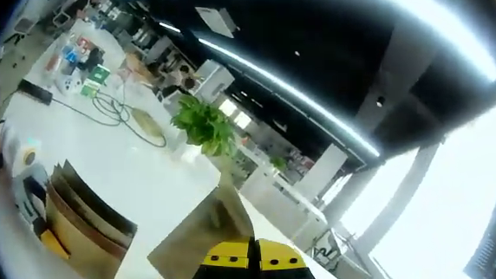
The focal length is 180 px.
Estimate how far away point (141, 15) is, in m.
3.67
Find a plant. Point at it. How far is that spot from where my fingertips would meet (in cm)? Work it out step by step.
Where the fingertips would meet: pixel (276, 225), depth ≈ 12.8 cm
Plant: pixel (202, 123), depth ≈ 78.6 cm
Ahead = object depth - fingertip depth = 78.6 - 12.8 = 65.8 cm
Right of the fingertips ≈ -27.2 cm
Down from the fingertips ≈ -17.6 cm
Straight-line distance = sqrt(ahead^2 + right^2 + down^2) = sqrt(65.8^2 + (-27.2)^2 + (-17.6)^2) = 73.3 cm
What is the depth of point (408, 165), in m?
2.46
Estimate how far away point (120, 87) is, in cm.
83.7
